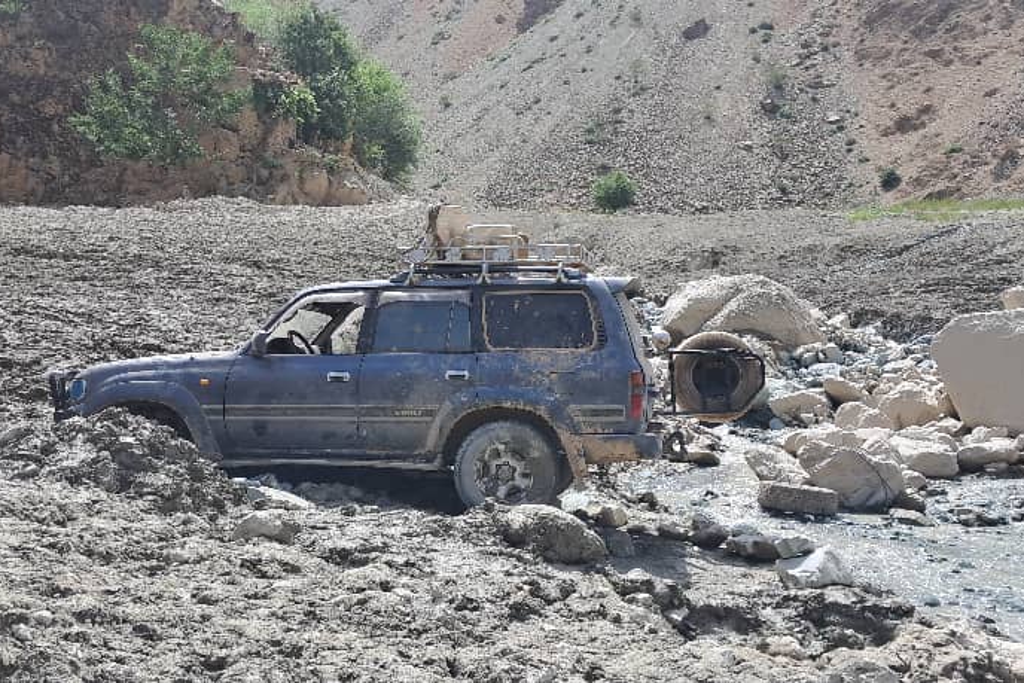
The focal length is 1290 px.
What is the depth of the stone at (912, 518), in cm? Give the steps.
Endpoints: (889, 513), (936, 522)
Physical span ≈ 37.7 cm
Span in the image = √((936 - 889)² + (522 - 513)²) = 48 px
Depth = focal length × physical span / span in the image = 1290 × 37.7 / 48 = 1013.2 cm
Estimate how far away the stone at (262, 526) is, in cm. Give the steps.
Endpoints: (235, 523), (300, 530)
Physical span ≈ 37.1 cm
Span in the image = √((300 - 235)² + (530 - 523)²) = 65 px
Depth = focal length × physical span / span in the image = 1290 × 37.1 / 65 = 736.3 cm
